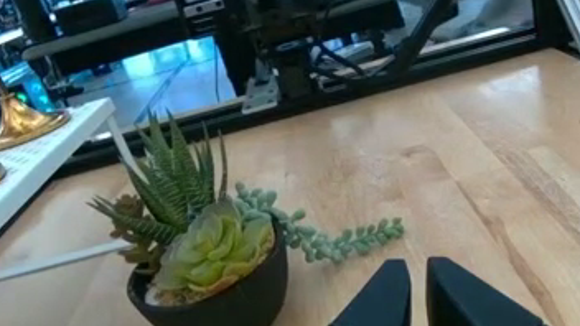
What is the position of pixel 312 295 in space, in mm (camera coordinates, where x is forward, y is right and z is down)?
(371, 16, 93)

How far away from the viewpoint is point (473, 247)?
36.3 cm

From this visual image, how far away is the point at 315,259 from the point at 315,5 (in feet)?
0.979

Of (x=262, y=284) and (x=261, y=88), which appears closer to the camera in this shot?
(x=262, y=284)

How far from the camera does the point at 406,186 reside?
473 mm

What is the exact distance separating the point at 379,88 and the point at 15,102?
450 millimetres

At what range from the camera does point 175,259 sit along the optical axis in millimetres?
325

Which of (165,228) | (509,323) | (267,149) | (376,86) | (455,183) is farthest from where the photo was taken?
(376,86)

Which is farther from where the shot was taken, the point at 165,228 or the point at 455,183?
the point at 455,183

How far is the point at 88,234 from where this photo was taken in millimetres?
579

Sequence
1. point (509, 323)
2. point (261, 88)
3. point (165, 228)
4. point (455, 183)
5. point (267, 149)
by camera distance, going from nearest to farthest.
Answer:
point (509, 323), point (165, 228), point (455, 183), point (267, 149), point (261, 88)

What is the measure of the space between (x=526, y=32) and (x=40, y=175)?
65.3 cm

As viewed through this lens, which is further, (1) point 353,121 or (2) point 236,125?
(2) point 236,125

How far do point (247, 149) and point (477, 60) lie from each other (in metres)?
0.338

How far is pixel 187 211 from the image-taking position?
0.348m

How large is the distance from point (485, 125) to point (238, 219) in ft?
1.046

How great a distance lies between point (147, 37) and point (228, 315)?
0.856 metres

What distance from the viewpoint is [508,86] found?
62.1 cm

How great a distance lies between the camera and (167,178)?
352 mm

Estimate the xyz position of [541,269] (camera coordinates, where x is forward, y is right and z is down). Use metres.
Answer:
(0.320, 0.160, 0.068)

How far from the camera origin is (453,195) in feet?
1.422

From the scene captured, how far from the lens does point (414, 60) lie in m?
0.721

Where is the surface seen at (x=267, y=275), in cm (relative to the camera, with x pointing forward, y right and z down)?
(32.6, -1.3, 6.9)
